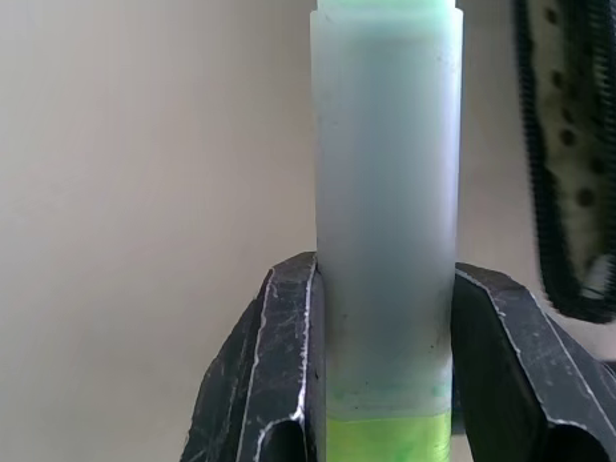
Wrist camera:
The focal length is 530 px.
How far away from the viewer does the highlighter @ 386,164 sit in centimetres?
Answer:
8.1 cm.
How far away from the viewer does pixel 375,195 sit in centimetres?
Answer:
8.2 cm.
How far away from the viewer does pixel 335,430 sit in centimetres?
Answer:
9.5 cm.
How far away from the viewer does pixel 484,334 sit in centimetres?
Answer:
7.3 cm.
